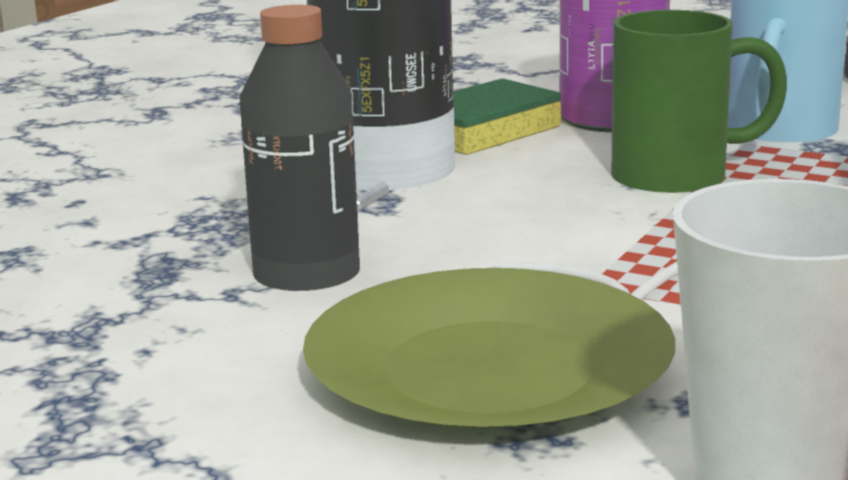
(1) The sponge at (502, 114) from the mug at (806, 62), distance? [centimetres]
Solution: Approx. 19.7 cm
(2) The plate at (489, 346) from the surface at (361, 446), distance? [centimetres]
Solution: Approx. 10.0 cm
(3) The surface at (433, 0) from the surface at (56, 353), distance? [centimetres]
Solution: Approx. 31.7 cm
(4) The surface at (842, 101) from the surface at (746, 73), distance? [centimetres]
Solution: Approx. 12.4 cm
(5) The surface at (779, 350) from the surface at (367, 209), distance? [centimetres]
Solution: Approx. 40.3 cm
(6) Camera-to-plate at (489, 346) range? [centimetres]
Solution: Approx. 66.4 cm
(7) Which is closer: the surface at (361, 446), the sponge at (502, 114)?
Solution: The surface at (361, 446)
